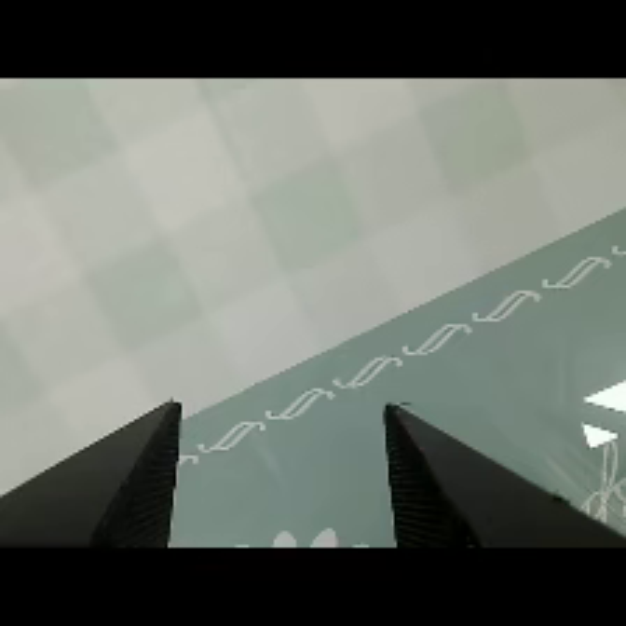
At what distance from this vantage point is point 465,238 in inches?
11.83

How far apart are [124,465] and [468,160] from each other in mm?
242

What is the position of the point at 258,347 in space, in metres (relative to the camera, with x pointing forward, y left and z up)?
(0.304, 0.015, -0.011)

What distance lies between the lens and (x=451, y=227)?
0.980 feet

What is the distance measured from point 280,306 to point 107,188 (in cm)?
8.9

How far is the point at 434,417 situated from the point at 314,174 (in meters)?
0.129

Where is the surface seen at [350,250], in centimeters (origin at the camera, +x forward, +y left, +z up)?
(29.7, -2.6, 3.2)

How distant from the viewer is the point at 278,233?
292 millimetres

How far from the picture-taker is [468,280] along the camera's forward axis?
1.004 feet

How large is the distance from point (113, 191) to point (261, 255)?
68 mm

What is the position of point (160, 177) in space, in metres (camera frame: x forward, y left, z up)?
(0.280, 0.055, 0.061)

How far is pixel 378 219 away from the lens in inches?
11.59

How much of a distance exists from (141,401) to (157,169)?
0.340ft

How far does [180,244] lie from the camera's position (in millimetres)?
288

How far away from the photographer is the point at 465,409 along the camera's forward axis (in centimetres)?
32.3

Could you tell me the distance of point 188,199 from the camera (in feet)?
0.931

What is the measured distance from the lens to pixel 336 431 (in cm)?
31.9
